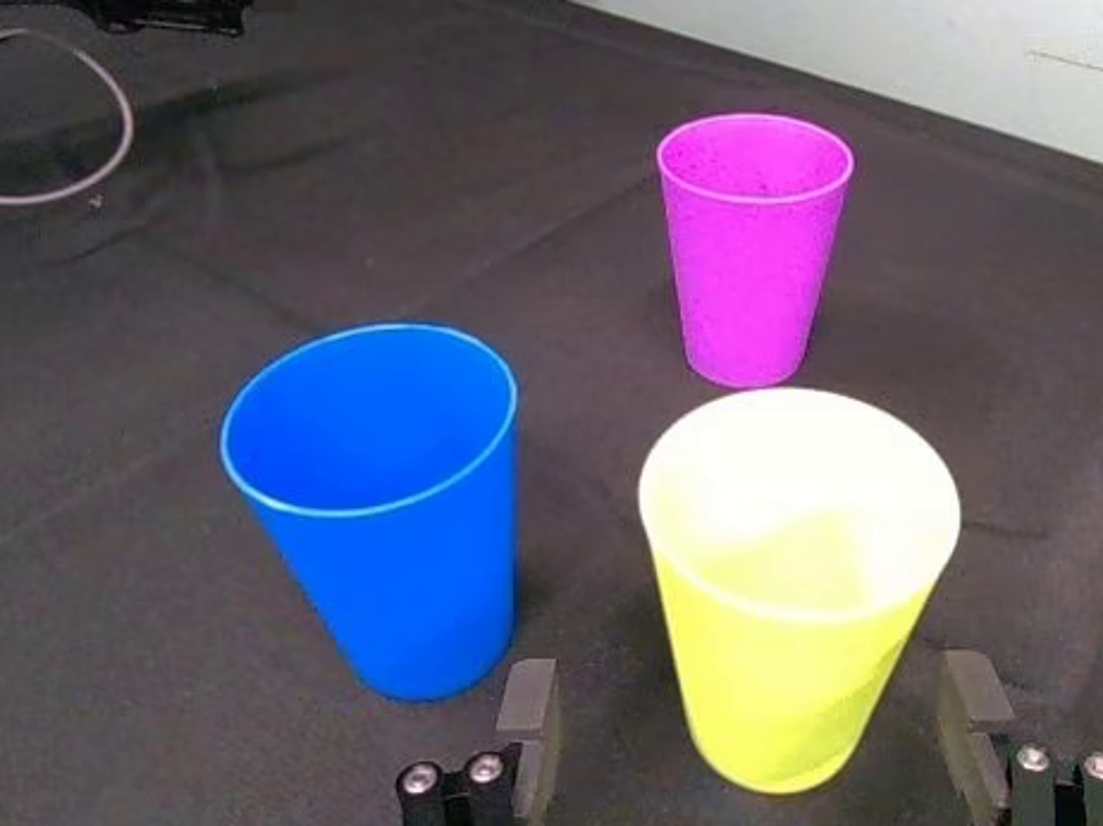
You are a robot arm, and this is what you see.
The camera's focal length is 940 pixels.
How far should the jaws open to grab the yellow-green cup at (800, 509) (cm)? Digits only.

5.7

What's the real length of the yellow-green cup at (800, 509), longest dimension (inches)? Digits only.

3.4

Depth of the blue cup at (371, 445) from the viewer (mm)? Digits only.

247

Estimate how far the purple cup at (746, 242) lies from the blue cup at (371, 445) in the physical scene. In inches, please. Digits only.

5.0

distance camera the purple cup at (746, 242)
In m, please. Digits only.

0.293

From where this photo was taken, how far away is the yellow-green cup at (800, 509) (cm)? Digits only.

22.8

